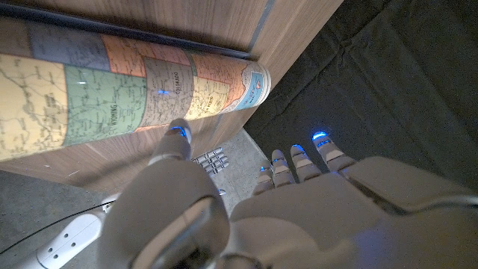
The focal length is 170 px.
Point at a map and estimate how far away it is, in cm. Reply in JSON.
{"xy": [107, 94], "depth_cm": 14.9}
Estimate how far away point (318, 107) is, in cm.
69.7
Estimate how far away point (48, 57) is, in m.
0.121
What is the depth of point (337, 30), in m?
0.515
